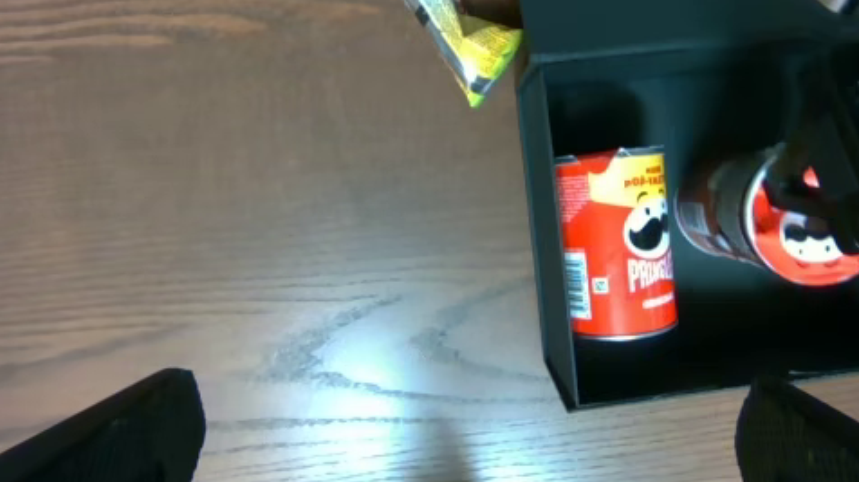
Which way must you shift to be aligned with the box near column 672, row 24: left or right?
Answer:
right
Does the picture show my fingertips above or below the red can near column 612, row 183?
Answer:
below
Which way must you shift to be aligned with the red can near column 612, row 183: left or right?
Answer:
right
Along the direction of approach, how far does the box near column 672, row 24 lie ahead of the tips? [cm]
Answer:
23.2 cm
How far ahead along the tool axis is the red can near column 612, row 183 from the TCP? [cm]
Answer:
20.9 cm
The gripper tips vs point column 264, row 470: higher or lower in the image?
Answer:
higher
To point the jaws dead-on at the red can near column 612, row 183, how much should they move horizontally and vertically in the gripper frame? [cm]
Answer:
7.7 cm right and 5.8 cm down
